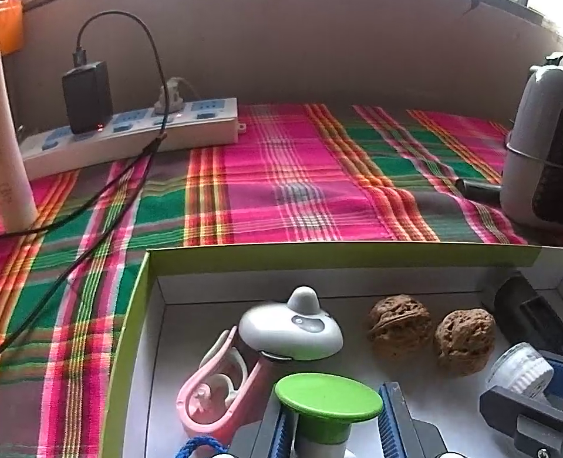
Given 9 inches, is the spot at pixel (361, 86) nearer the camera than that? (Y/N)

N.

Which is the more faraway one, the spot at pixel (103, 64) or the spot at pixel (388, 404)?

the spot at pixel (103, 64)

How far away from the viewer does the spot at pixel (229, 416) sit, in inches?

Maybe 4.2 inches.

Quick check: how far is the spot at pixel (361, 86) from the spot at pixel (388, 404), in inches?

19.5 inches

distance from camera to the spot at pixel (333, 179), in inches?

It's roughly 11.0 inches from the lens.

whether the spot at pixel (525, 131) is farther from the viewer than the spot at pixel (325, 114)
(Y/N)

N.

Estimate the real-world distance between the spot at pixel (525, 131) and the spot at pixel (333, 179). Give it in inches.

5.9 inches or so.

